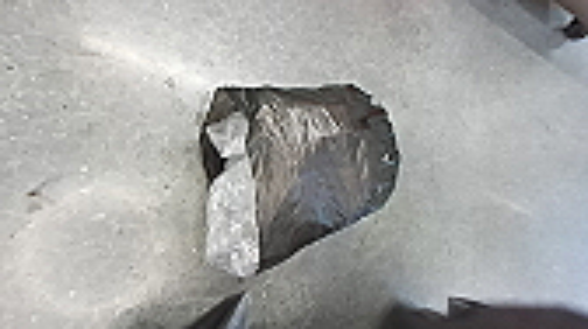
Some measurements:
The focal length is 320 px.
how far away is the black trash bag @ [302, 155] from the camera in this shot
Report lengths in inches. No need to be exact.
Maybe 18 inches.

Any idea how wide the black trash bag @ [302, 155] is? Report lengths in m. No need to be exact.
Close to 0.31 meters.

